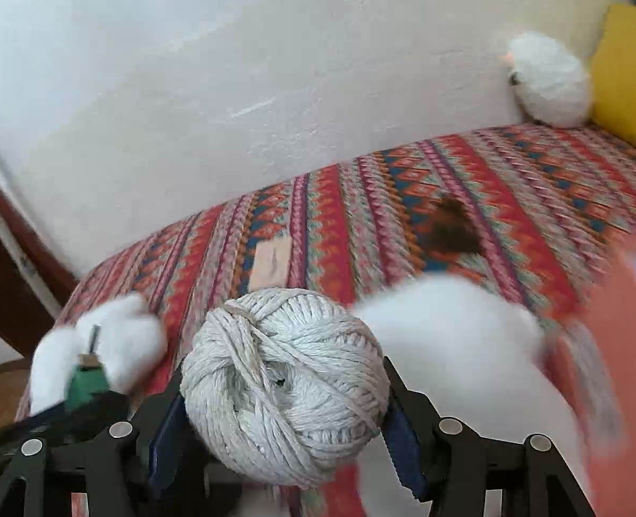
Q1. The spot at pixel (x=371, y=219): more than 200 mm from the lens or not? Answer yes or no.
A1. yes

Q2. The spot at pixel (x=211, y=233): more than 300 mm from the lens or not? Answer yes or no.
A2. yes

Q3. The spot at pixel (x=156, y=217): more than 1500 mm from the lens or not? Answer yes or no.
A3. no

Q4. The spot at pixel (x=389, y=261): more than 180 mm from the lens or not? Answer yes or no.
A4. yes

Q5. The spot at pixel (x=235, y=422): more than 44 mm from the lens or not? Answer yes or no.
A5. yes

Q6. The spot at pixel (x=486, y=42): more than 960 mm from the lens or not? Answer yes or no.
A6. no

